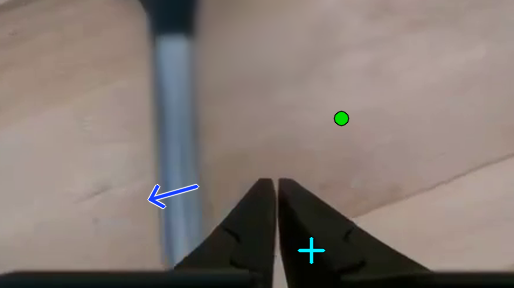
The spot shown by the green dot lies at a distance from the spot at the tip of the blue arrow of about 8.8 cm.
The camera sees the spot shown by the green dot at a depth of 16.0 cm.
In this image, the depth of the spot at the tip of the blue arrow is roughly 16.0 cm.
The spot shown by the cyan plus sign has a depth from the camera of 7.2 cm.
